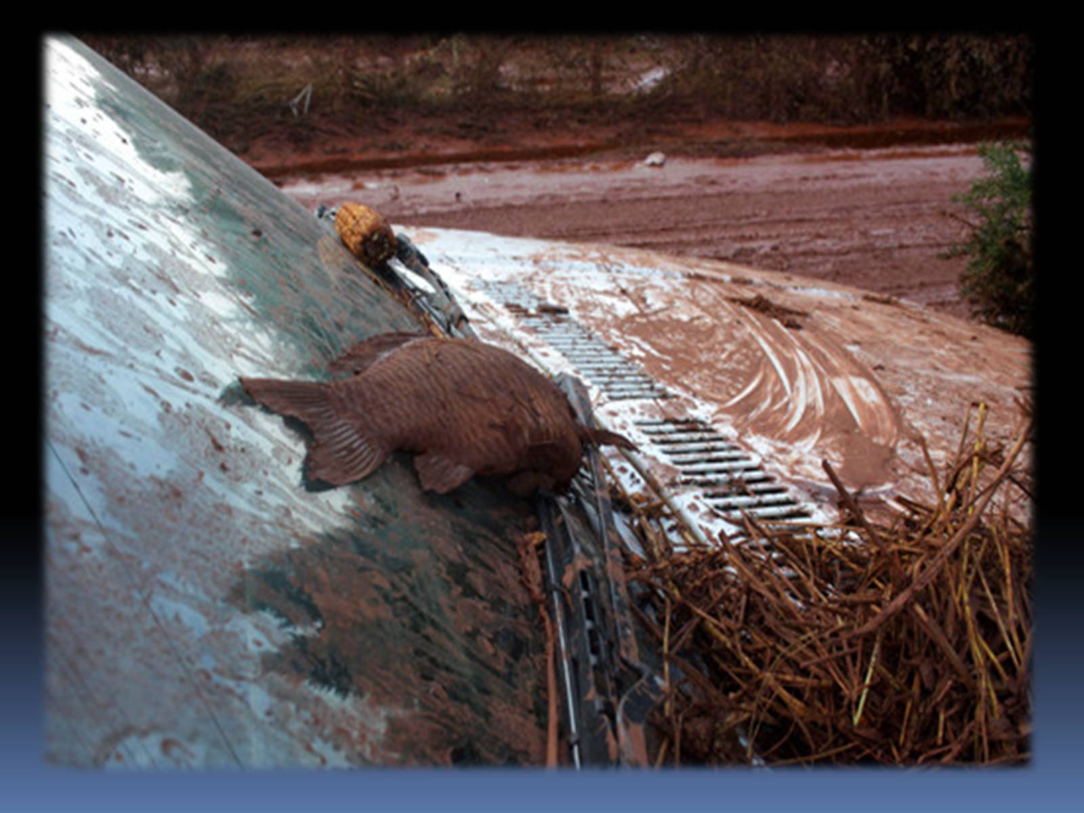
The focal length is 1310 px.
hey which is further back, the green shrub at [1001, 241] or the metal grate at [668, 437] The green shrub is farther.
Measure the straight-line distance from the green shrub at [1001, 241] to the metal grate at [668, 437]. About 1.609 meters, straight-line.
